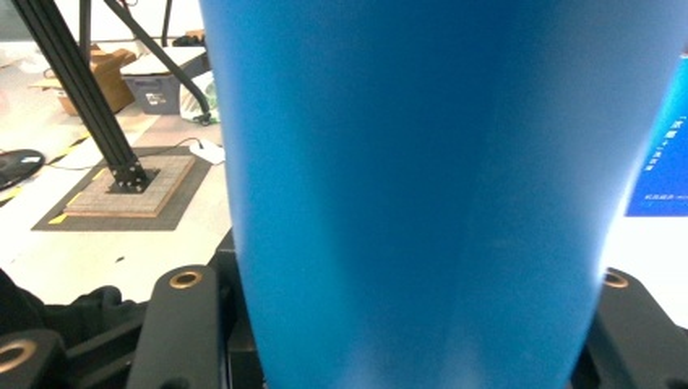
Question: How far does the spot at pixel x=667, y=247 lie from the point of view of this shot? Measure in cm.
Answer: 32.6

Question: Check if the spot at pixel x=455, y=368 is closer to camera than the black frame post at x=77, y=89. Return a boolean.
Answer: True

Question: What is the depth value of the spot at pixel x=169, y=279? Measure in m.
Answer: 0.077

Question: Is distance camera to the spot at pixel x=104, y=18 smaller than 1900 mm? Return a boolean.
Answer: False

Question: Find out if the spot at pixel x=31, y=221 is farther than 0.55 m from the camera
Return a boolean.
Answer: True

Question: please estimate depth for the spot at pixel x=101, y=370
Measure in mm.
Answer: 67

